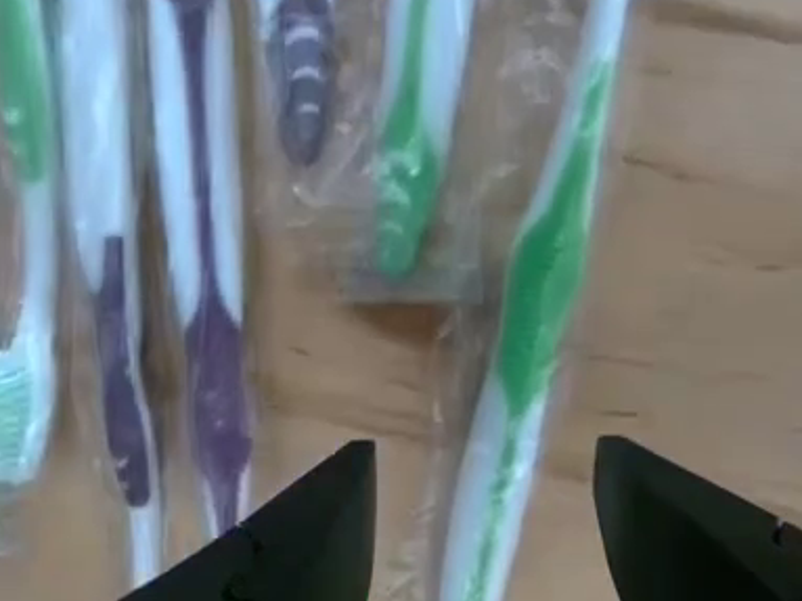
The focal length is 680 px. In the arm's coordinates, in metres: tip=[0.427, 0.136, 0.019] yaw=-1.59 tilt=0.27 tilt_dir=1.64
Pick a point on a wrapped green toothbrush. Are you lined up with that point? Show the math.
Wrapped green toothbrush: pixel (514, 367)
Spot straight below the gripper: (515, 414)
Error right in the picture ≈ 0.000 m
Error up in the picture ≈ 0.009 m
Picture right, in the arm's axes = (cos(yaw), sin(yaw)) = (cos(-1.59), sin(-1.59)) = (-0.019, -1.000)
Picture up, in the arm's axes = (-sin(yaw), cos(yaw)) = (1.000, -0.019)
Move = error right × picture right + error up × picture up = 0.000 × (-0.019, -1.000) + 0.009 × (1.000, -0.019) = (0.009, 0.000) m
Target = tip + move = (0.427, 0.136) + (0.009, 0.000) = (0.436, 0.136) m
Length of the move = √(0.009² + 0.000²) = 0.009 m
Lined up (within 0.02 m)? 0.009 < 0.02, so yes
